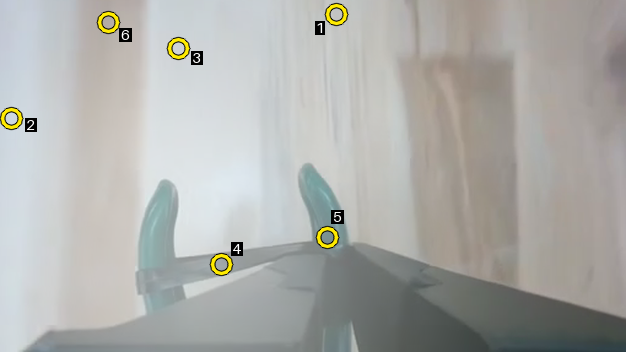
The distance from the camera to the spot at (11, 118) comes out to 142 mm.
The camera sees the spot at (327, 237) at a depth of 103 mm.
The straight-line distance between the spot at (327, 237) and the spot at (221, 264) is 28 mm.
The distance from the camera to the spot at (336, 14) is 143 mm.
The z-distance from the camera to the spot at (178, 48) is 143 mm.
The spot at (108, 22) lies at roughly 144 mm from the camera.
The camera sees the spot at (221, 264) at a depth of 99 mm.
